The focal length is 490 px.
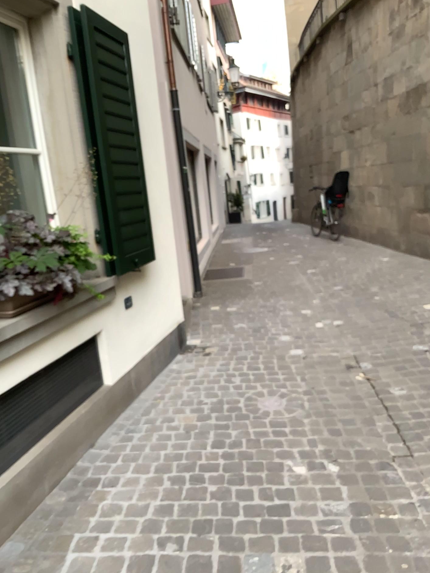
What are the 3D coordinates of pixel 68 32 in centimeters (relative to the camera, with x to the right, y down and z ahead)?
(-82, -142, 274)

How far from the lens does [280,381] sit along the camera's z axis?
3517mm

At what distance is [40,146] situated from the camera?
2690mm

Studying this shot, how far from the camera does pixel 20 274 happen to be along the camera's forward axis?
84.4 inches

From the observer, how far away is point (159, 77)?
408cm

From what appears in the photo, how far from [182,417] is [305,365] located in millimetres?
1178

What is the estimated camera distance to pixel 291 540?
1995 mm

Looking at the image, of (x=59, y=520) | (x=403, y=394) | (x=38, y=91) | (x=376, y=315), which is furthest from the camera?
(x=376, y=315)

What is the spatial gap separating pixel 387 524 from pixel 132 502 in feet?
3.71

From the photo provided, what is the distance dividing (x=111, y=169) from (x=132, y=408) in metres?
1.52

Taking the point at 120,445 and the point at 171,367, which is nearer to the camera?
the point at 120,445

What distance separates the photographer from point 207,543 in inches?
78.9

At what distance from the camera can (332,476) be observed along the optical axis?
2397 millimetres

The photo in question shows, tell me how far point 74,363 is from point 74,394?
186mm

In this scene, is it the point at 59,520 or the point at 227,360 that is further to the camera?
the point at 227,360

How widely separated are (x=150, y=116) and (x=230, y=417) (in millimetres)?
2374

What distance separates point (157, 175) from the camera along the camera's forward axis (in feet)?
12.8

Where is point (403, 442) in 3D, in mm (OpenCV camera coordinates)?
(1022, 847, 2669)

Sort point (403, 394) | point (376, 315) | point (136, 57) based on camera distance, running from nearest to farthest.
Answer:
point (403, 394)
point (136, 57)
point (376, 315)

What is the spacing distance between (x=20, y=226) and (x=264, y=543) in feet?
5.67

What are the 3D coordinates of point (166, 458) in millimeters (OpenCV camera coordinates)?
(-259, 915, 2614)

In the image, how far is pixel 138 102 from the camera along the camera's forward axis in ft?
12.1

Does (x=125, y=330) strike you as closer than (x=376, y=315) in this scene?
Yes
